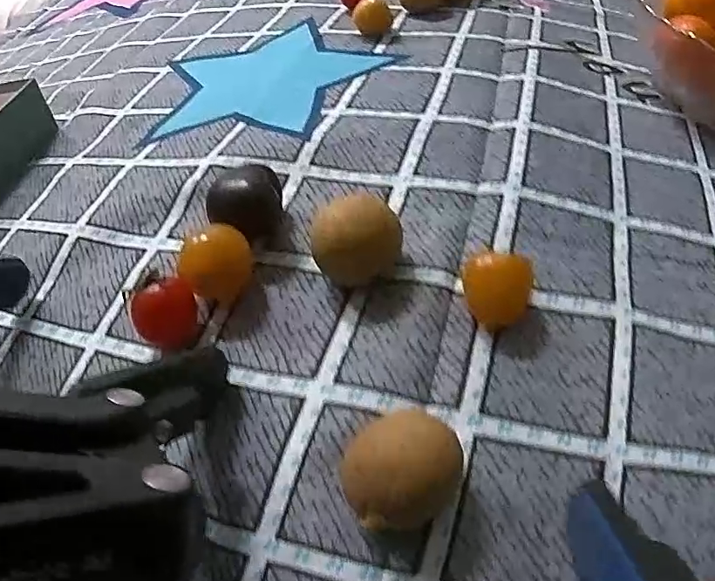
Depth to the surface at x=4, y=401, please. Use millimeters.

73

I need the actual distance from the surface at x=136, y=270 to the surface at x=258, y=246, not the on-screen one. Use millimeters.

44

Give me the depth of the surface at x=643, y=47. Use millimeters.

255

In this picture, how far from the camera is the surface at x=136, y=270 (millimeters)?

175

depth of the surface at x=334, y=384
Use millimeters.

139

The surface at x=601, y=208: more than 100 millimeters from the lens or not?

yes

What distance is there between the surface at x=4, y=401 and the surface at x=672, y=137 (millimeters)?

246

